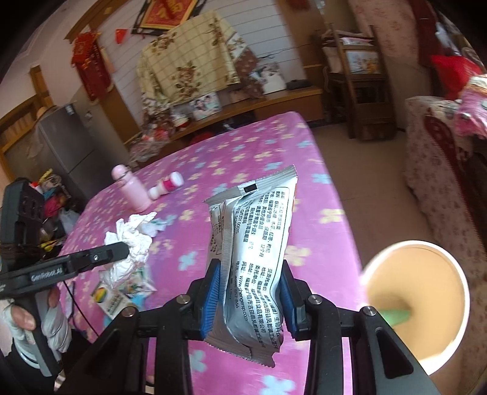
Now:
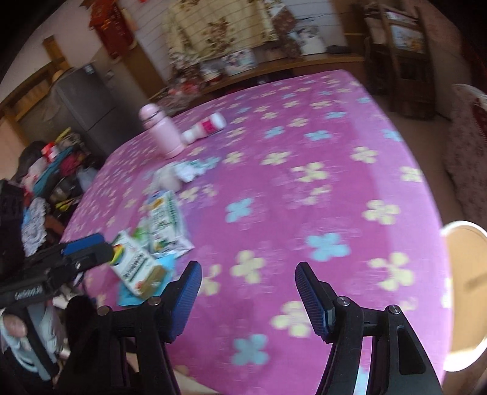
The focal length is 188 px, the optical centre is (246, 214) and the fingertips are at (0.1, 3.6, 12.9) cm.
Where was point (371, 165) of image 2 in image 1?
[293, 214]
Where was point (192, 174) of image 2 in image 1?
[154, 231]
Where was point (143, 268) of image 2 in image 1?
[120, 305]
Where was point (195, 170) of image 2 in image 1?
[157, 228]
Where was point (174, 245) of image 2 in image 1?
[142, 289]
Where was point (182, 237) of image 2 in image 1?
[148, 282]
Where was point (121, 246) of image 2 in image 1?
[104, 288]
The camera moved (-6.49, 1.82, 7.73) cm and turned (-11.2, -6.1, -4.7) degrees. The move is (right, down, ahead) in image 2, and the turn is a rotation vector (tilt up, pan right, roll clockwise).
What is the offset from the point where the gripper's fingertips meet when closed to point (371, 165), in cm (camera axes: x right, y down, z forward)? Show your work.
Same point in image 1: (293, 214)
Lens distortion: too large to triangulate
Depth by eye ≈ 21.8 cm
Right of the camera ≈ 17.9 cm
Down from the camera ≈ -7.0 cm
From the fingertips = (right, down, depth) - fingertips = (17.9, -7.0, 21.8) - (0.1, 3.6, 12.9) = (17.8, -10.6, 8.9) cm
Would closing now pinch that exact spot? no
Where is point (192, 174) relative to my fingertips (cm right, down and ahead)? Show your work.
Same point in image 1: (154, 231)
Lens distortion: too large to triangulate
Depth by eye ≈ 33.0 cm
Right of the camera ≈ -10.0 cm
Down from the camera ≈ -7.3 cm
From the fingertips = (right, down, depth) - fingertips = (-10.0, -7.3, 33.0) - (0.1, 3.6, 12.9) = (-10.1, -10.9, 20.1) cm
Would closing now pinch that exact spot? no
